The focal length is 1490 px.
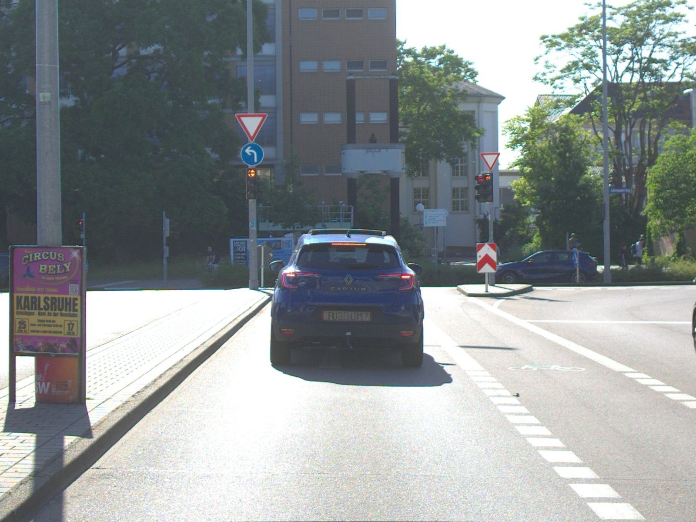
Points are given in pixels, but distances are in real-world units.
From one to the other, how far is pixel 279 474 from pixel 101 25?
68426 millimetres

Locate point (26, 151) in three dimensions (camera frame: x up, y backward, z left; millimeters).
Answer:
(5387, -73478, 15854)

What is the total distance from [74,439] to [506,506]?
125 inches

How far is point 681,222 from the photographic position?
70.7 m

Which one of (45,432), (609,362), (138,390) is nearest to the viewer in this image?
(45,432)

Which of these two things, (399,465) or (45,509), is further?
(399,465)

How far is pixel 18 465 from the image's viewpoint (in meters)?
9.08

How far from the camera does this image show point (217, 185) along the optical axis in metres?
78.0

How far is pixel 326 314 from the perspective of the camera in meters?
16.7

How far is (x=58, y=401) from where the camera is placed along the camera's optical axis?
12.0 metres

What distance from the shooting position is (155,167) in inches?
3062

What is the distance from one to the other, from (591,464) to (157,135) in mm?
69174

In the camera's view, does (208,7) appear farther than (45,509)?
Yes

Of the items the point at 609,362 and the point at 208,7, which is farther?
the point at 208,7

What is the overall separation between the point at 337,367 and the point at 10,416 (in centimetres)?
657

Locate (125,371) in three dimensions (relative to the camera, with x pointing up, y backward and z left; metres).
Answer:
(-1.12, -15.13, 2.25)

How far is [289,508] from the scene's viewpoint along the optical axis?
839 centimetres

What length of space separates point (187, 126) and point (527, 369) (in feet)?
207

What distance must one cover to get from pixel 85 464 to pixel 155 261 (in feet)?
222

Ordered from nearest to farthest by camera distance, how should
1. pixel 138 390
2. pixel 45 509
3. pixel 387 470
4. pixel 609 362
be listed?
pixel 45 509 < pixel 387 470 < pixel 138 390 < pixel 609 362

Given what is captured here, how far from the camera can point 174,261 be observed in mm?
76292

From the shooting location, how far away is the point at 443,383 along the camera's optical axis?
621 inches

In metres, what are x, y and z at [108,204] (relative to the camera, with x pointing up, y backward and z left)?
(2.85, -76.10, 12.25)
